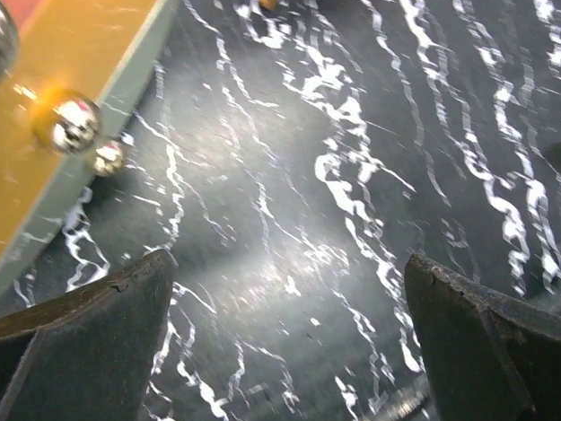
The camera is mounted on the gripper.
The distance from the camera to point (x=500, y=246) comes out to 36 centimeters.
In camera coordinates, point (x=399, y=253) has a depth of 33 centimeters.
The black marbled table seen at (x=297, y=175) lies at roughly 31 centimeters from the camera.
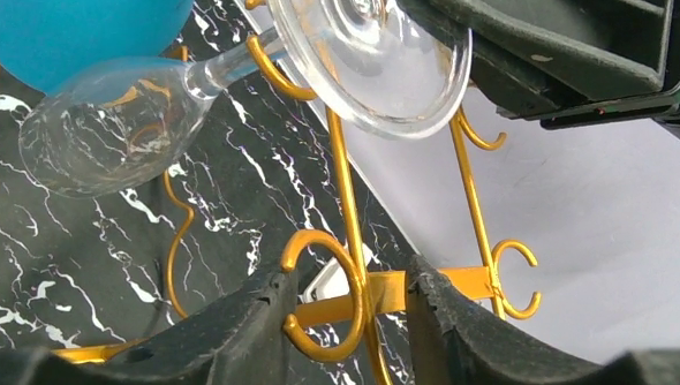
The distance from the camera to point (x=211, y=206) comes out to 52 centimeters.
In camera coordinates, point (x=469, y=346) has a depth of 7 centimeters.
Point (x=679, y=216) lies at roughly 61 centimeters from the camera.
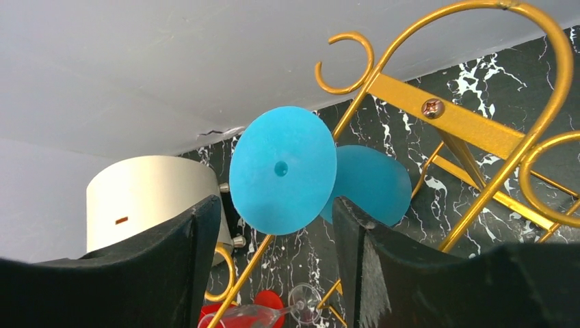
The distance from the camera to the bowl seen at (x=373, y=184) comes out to 22 centimeters.
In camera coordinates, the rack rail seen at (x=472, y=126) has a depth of 12 centimeters.
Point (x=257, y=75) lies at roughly 48 centimeters from the camera.
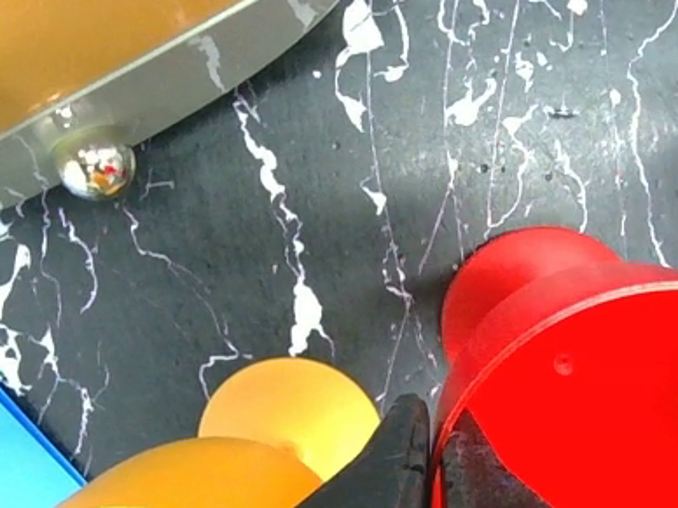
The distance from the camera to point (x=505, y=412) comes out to 17 centimeters.
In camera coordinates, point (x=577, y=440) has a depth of 16 centimeters.
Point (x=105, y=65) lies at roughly 19 centimeters from the camera.
